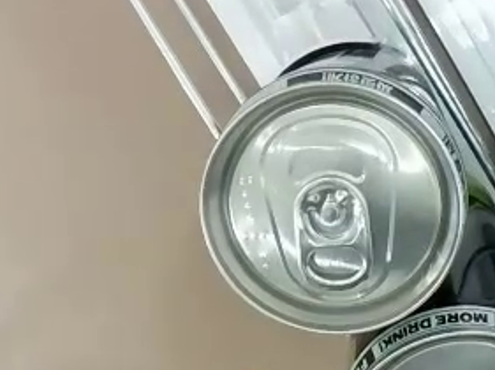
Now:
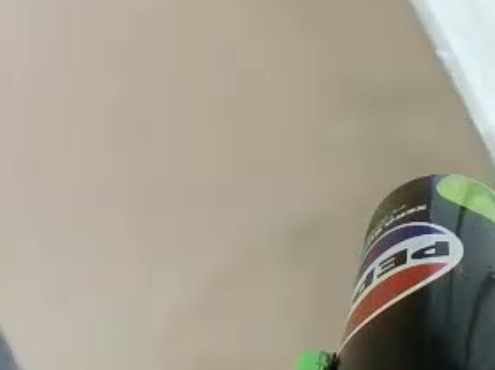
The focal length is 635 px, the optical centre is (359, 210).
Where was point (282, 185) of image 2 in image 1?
[27, 241]
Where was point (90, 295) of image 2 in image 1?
out of view
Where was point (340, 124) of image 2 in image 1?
[82, 148]
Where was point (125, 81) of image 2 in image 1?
out of view
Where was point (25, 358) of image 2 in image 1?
out of view
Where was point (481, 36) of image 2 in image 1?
out of view
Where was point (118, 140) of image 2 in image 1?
out of view
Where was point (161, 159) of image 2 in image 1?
out of view
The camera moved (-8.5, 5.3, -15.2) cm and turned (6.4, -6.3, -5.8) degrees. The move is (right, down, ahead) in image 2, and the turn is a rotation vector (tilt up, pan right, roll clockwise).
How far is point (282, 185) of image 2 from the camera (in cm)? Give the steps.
Match in image 1: (27, 241)
Lens distortion: too large to triangulate
Depth by eye ≈ 46.6 cm
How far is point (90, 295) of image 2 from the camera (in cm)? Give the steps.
Match in image 1: out of view, so can't triangulate
Depth by eye ≈ 52.1 cm
